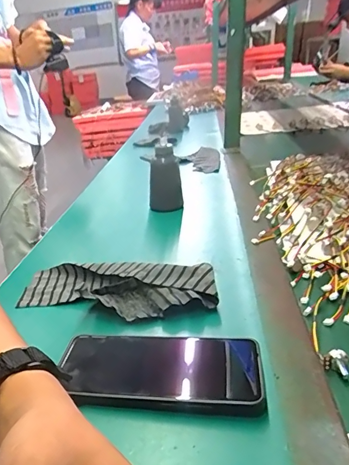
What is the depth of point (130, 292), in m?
0.442
